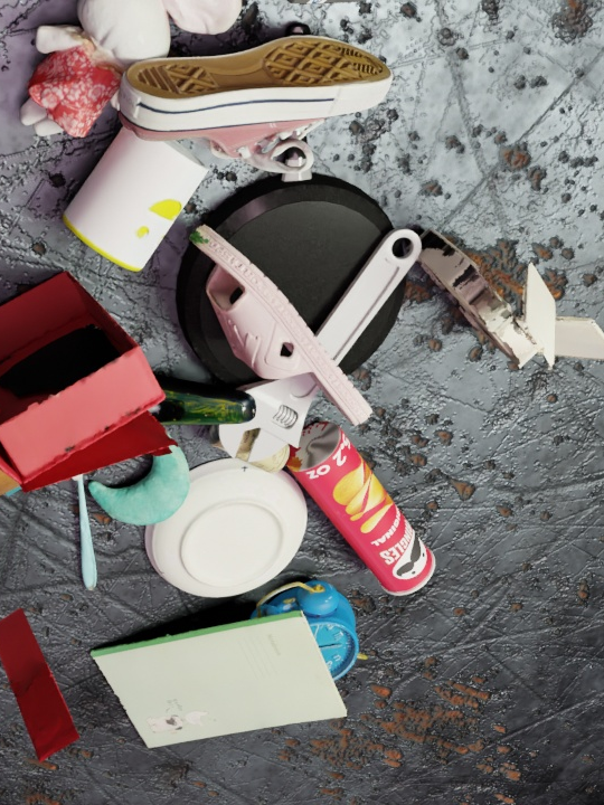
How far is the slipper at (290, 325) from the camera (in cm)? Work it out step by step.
Edge pixels: (200, 226), (369, 416)
Real size parallel to the image plane ≈ 22.8 cm
Size in the image = √((369 - 200)² + (416 - 226)²) = 254 px
Focal length ≈ 1030 px
Distance from the camera = focal length × real size / size in the image = 1030 × 22.8 / 254 = 92.5 cm
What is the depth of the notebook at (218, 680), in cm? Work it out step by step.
Edge pixels: (116, 696), (325, 662)
Real size parallel to the image plane ≈ 24.3 cm
Size in the image = √((325 - 116)² + (696 - 662)²) = 212 px
Distance from the camera = focal length × real size / size in the image = 1030 × 24.3 / 212 = 118.1 cm
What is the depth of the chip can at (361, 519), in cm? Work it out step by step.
Edge pixels: (302, 432), (420, 590)
Real size parallel to the image plane ≈ 21.2 cm
Size in the image = √((420 - 302)² + (590 - 432)²) = 197 px
Distance from the camera = focal length × real size / size in the image = 1030 × 21.2 / 197 = 110.8 cm
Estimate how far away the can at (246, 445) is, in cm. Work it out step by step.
Edge pixels: (212, 428), (287, 462)
Real size parallel to the image plane ≈ 8.4 cm
Size in the image = √((287 - 212)² + (462 - 428)²) = 82 px
Distance from the camera = focal length × real size / size in the image = 1030 × 8.4 / 82 = 105.5 cm
